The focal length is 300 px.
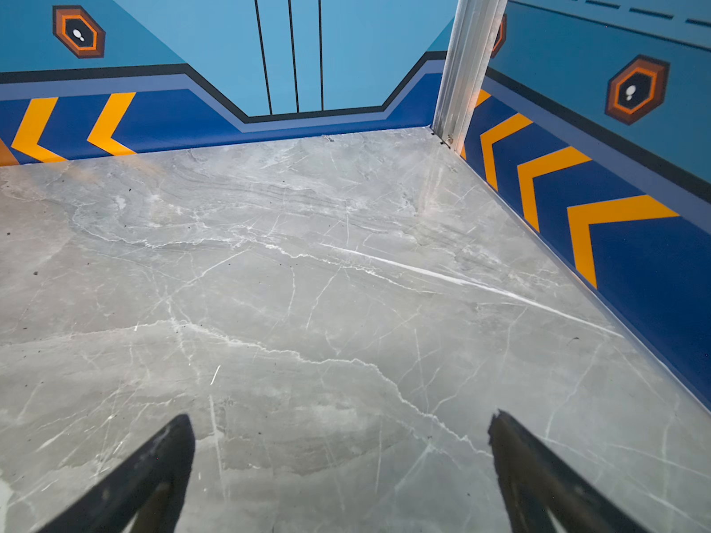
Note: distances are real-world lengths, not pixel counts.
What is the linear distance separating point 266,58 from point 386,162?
0.193m

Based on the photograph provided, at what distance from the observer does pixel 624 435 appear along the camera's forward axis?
0.178 metres

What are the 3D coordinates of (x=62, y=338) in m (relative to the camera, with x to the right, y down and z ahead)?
(-0.198, 0.045, 0.194)

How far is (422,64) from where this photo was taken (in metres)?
0.418

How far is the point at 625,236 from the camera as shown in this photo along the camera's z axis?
27.7 cm

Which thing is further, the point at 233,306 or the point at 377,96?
the point at 377,96

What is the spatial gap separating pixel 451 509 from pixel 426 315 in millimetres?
106

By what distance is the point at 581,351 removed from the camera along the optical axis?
8.31 inches

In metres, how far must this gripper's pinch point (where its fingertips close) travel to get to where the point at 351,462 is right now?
0.082

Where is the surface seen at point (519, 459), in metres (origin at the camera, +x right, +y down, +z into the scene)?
(0.043, 0.048, 0.083)

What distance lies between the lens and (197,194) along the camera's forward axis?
0.304 m

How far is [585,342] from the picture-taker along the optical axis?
21.6 cm

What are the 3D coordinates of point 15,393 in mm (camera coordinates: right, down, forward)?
(-202, 71, 170)

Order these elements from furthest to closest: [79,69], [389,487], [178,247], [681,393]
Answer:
1. [79,69]
2. [178,247]
3. [681,393]
4. [389,487]

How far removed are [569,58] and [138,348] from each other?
1.431 ft

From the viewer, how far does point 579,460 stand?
168 millimetres

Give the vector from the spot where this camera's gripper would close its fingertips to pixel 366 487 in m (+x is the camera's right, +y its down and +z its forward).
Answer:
(0.011, 0.057, 0.059)

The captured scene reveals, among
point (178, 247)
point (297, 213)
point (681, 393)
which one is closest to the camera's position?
point (681, 393)

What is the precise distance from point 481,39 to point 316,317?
393 millimetres

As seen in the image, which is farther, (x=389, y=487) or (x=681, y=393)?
(x=681, y=393)

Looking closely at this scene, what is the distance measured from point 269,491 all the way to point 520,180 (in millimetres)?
394

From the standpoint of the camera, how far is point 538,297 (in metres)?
0.240

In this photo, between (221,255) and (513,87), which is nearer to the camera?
(221,255)

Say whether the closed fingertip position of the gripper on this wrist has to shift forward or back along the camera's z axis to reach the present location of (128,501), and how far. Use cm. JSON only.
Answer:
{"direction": "back", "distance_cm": 2.9}

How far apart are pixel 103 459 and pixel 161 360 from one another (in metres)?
0.053

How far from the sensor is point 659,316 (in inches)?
10.44

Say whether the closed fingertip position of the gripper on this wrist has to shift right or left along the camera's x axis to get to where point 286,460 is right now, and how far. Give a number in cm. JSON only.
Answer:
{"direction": "left", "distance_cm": 3.1}
